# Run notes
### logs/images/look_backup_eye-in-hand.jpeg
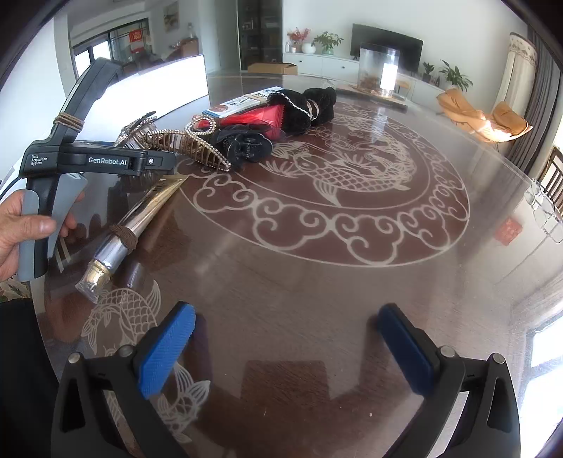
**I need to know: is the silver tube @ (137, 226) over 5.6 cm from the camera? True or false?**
true

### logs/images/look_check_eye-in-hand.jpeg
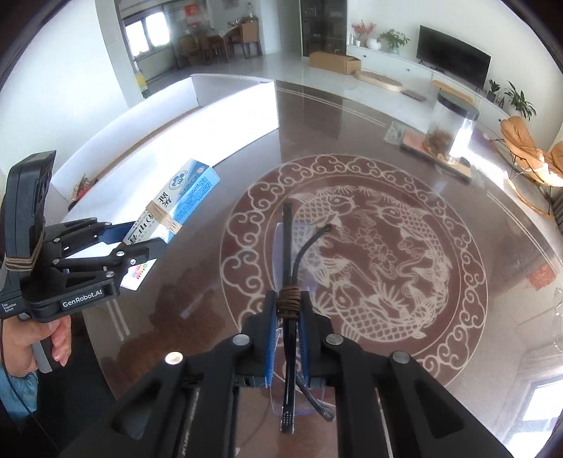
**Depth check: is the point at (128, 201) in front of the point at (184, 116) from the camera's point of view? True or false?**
true

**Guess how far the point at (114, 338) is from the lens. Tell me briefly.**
I'd say 19.1 cm.

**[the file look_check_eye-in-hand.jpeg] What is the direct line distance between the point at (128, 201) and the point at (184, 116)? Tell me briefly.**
Somewhere around 36.4 cm.

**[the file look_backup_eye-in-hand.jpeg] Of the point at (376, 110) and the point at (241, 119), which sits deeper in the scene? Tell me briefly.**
The point at (376, 110) is further.

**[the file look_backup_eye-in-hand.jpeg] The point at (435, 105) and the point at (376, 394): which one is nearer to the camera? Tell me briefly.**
The point at (376, 394), it seems.

